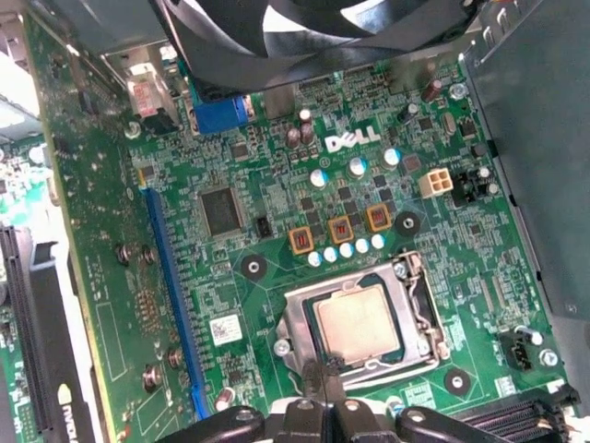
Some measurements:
<question>How much distance separates the camera from the cpu at (359, 323), in cm?</question>
<answer>16.1 cm</answer>
<question>From this photo, how wide is the cpu at (359, 323), in cm?</question>
<answer>3.1 cm</answer>
<question>Any idea how far the black fan at (304, 28) is from the green motherboard at (277, 185), in cm?</question>
<answer>7.0 cm</answer>
